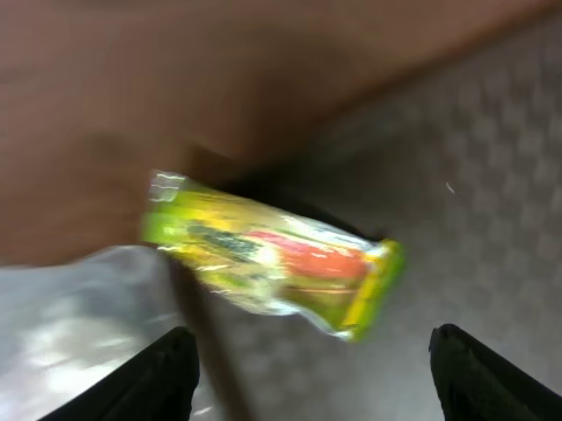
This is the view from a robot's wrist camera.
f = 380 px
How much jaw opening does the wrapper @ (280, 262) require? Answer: 6.0 cm.
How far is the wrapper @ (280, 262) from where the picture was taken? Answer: 20.8 cm.
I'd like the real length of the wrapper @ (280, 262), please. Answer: 14.5 cm.
